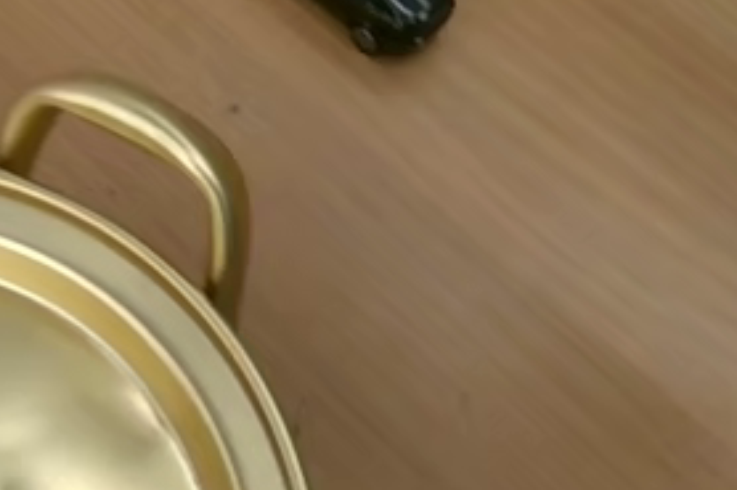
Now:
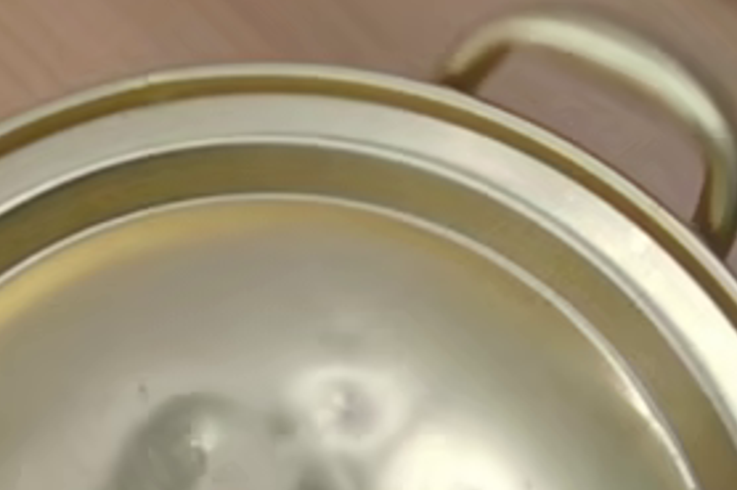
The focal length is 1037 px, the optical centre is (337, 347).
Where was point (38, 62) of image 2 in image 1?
out of view
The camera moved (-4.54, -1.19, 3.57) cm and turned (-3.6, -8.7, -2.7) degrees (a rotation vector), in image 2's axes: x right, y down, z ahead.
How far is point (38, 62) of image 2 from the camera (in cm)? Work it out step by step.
In image 1: out of view, so can't triangulate
Depth ≈ 25.4 cm
